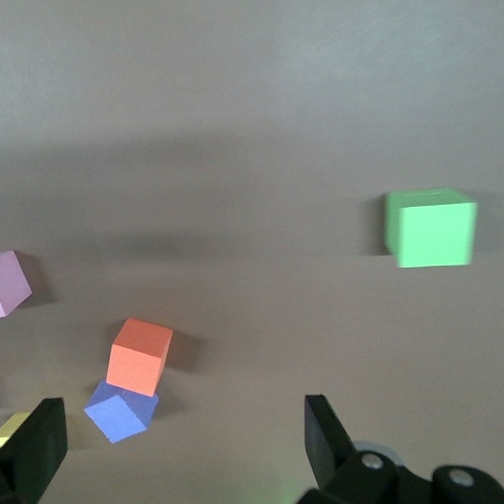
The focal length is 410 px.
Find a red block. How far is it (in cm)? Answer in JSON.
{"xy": [140, 349], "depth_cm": 47.2}
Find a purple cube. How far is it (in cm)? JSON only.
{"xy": [121, 412], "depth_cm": 50.5}
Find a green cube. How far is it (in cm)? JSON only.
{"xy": [428, 223], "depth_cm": 37.2}
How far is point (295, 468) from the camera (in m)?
0.576
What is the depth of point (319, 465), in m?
0.126
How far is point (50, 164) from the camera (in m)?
0.462
